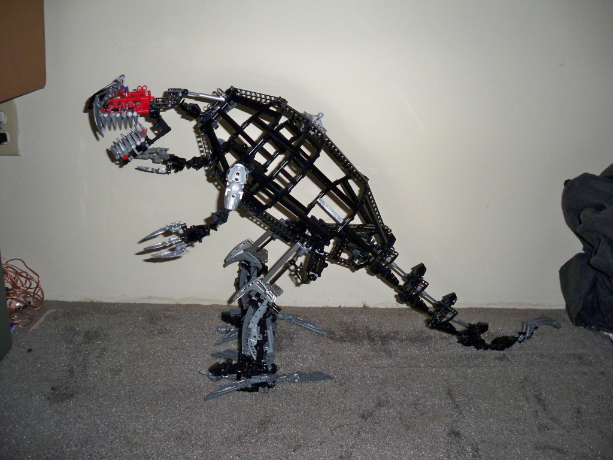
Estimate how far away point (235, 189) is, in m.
0.88
